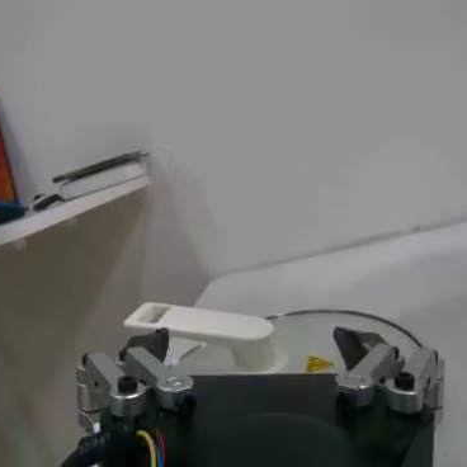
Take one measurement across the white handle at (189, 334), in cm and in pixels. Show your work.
Physical span ≈ 13.7 cm
Endpoints: (124, 325), (273, 347)
Span in pixels = √((273 − 124)² + (347 − 325)²) = 151 px
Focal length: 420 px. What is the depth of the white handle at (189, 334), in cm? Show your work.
Distance from the camera = focal length × physical span ÷ span in pixels = 420 × 13.7 ÷ 151 = 38.1 cm
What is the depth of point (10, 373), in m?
0.925
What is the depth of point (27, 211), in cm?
60.7
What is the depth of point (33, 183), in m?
0.788
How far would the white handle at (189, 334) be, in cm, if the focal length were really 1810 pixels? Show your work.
Distance from the camera = focal length × physical span ÷ span in pixels = 1810 × 13.7 ÷ 151 = 164.2 cm
